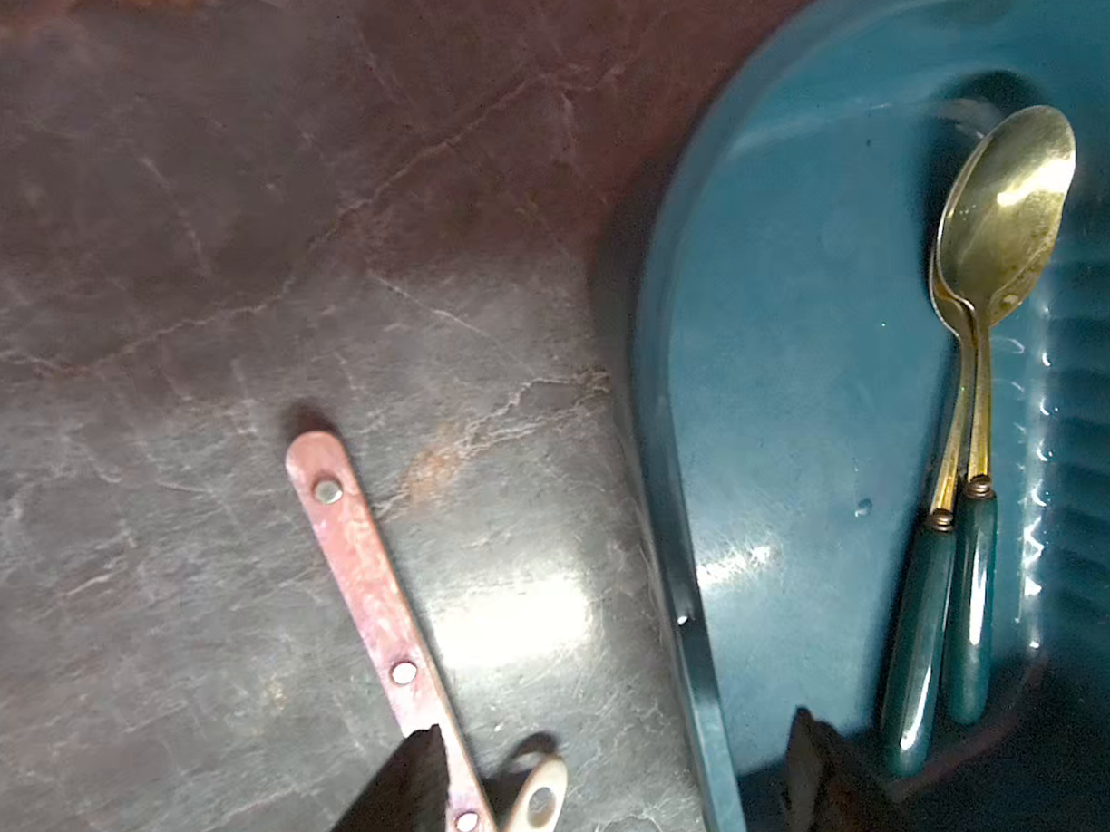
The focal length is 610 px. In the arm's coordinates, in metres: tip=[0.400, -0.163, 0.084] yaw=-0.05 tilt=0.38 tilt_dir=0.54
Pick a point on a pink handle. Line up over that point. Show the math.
Pink handle: pixel (367, 586)
Going straight down, the gripper lands at: (536, 547)
Offset right in the image ≈ -0.040 m
Offset up in the image ≈ 0.002 m
Image right, in the arm's axes = (cos(yaw), sin(yaw)) = (cos(-0.05), sin(-0.05)) = (0.999, -0.050)
Image up, in the arm's axes = (-sin(yaw), cos(yaw)) = (0.050, 0.999)
Move = offset right · image right + offset up · image up = -0.040 · (0.999, -0.050) + 0.002 · (0.050, 0.999) = (-0.040, 0.004) m
New position = tip + move = (0.400, -0.163) + (-0.040, 0.004) = (0.360, -0.159) m
Distance to move = √((-0.040)² + 0.004²) = 0.040 m
Already lined up (within 0.02 m)? 0.040 ≥ 0.02, so no
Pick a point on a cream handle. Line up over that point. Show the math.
Cream handle: pixel (524, 831)
Going straight down, the gripper lands at: (536, 547)
Offset right in the image ≈ -0.008 m
Offset up in the image ≈ -0.073 m
Image right, in the arm's axes = (cos(yaw), sin(yaw)) = (cos(-0.05), sin(-0.05)) = (0.999, -0.050)
Image up, in the arm's axes = (-sin(yaw), cos(yaw)) = (0.050, 0.999)
Move = offset right · image right + offset up · image up = -0.008 · (0.999, -0.050) + (-0.073) · (0.050, 0.999) = (-0.012, -0.073) m
New position = tip + move = (0.400, -0.163) + (-0.012, -0.073) = (0.388, -0.236) m
Distance to move = √((-0.012)² + (-0.073)²) = 0.074 m
Already lined up (within 0.02 m)? 0.074 ≥ 0.02, so no
